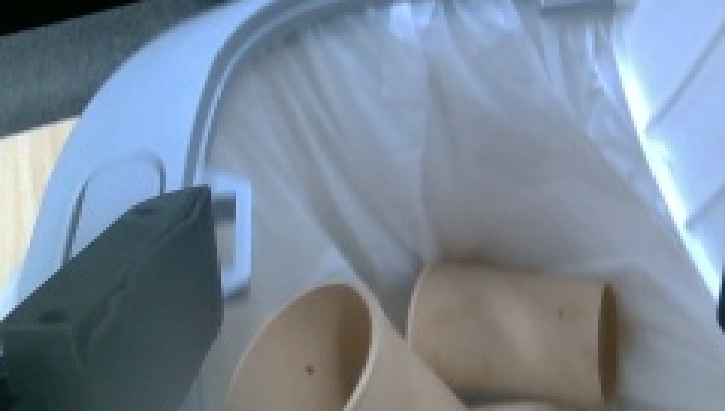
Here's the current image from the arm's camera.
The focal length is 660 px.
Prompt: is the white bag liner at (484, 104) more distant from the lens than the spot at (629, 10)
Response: Yes

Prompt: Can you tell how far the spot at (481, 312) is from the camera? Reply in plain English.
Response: Approximately 28.9cm.

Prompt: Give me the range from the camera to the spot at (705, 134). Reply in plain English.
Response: It's about 16.9cm away.

